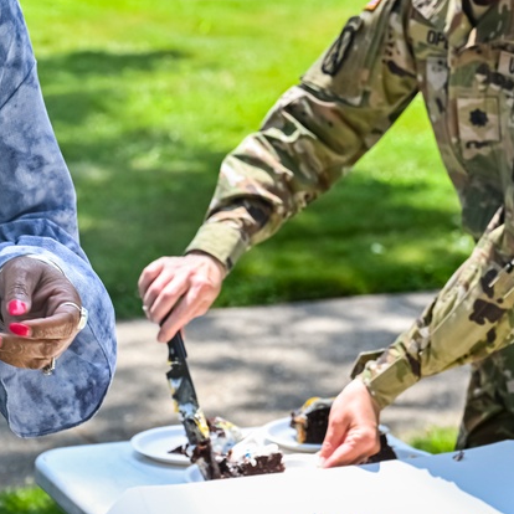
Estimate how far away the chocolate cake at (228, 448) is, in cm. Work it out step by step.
Opposite edges: (188, 456), (277, 446)
Physical span ≈ 16.8 cm
Span in the image = √((277 - 188)² + (456 - 446)²) = 90 px
Focal length ≈ 1480 px
Depth = focal length × physical span / span in the image = 1480 × 16.8 / 90 = 276.3 cm
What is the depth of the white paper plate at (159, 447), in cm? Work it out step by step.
Opposite edges: (129, 442), (187, 442)
Physical span ≈ 11.6 cm
Span in the image = 187 - 129 = 58 px
Depth = focal length × physical span / span in the image = 1480 × 11.6 / 58 = 296.0 cm
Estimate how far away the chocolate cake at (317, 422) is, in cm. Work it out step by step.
Opposite edges: (290, 420), (394, 448)
Physical span ≈ 21.7 cm
Span in the image = √((394 - 290)² + (448 - 420)²) = 108 px
Depth = focal length × physical span / span in the image = 1480 × 21.7 / 108 = 297.4 cm
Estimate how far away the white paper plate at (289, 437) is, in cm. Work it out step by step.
Opposite edges: (272, 421), (310, 453)
Physical span ≈ 10.1 cm
Span in the image = √((310 - 272)² + (453 - 421)²) = 50 px
Depth = focal length × physical span / span in the image = 1480 × 10.1 / 50 = 299.0 cm
